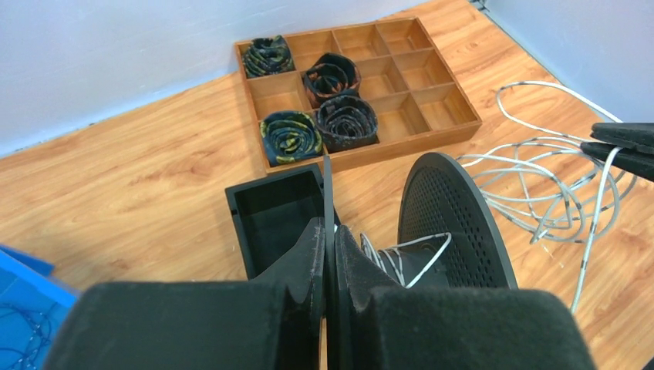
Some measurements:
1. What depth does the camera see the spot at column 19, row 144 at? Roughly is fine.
0.50 m
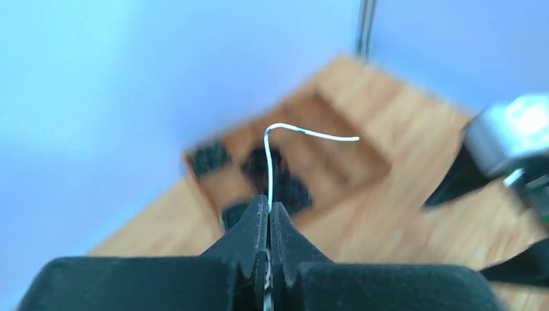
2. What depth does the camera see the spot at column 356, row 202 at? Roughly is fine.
0.63 m
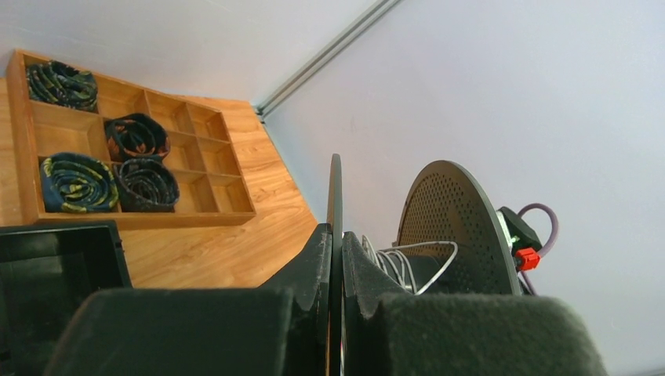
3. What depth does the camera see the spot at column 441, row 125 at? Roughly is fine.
0.82 m
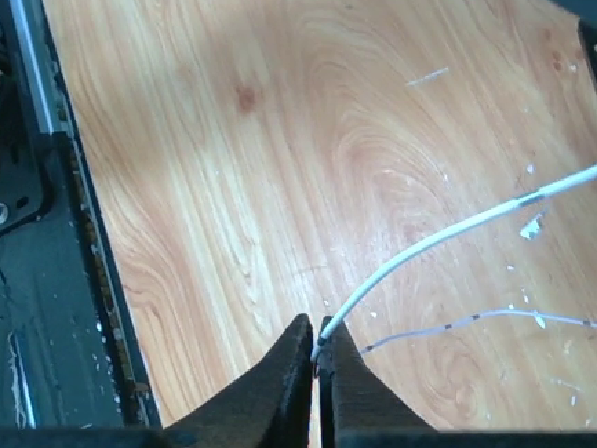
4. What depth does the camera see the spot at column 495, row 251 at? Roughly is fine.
0.27 m
